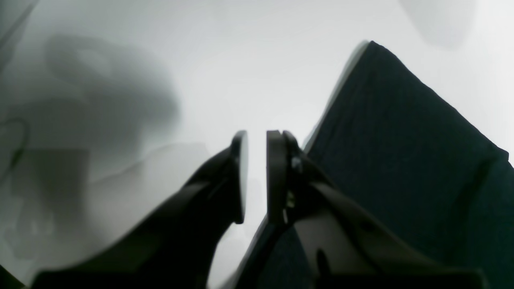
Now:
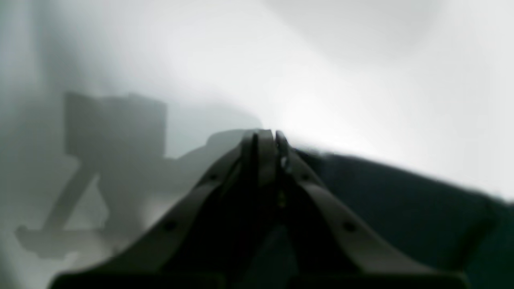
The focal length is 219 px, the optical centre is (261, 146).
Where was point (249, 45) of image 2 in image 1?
[392, 15]
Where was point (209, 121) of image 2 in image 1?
[367, 40]
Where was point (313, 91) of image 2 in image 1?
[415, 46]
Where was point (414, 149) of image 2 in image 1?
[456, 94]
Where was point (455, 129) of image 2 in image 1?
[475, 92]
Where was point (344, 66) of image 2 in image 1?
[429, 40]
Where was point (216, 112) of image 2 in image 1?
[372, 37]
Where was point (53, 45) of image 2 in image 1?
out of view
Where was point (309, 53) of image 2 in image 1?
[416, 29]
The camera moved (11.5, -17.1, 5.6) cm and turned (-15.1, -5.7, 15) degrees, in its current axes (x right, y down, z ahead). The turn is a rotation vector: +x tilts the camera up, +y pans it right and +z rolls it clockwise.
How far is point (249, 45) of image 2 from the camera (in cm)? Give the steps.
Match in image 1: (392, 15)
Lens distortion: small
With the camera's turn undone = (392, 15) rotated by (15.1, 5.7, -15) degrees = (403, -143)
Parallax in y = -143 - 45 = -188 px
Pixels from centre = -143 - 146 = -289 px
Depth = (focal length * move down - pixels from centre * move ahead) / parallax = (219 * (-17.1) - (-289) * 5.6) / (-188) = (-3744.9 - (-1618.4)) / (-188) = -2126.5 / (-188) = 11.3 cm
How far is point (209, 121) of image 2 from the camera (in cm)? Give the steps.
Match in image 1: (367, 40)
Lens distortion: small
With the camera's turn undone = (367, 40) rotated by (15.1, 5.7, -15) degrees = (373, -90)
Parallax in y = -90 - 121 = -211 px
Pixels from centre = -90 - 146 = -236 px
Depth = (focal length * move down - pixels from centre * move ahead) / parallax = (219 * (-17.1) - (-236) * 5.6) / (-211) = (-3744.9 - (-1321.6)) / (-211) = -2423.3 / (-211) = 11.5 cm
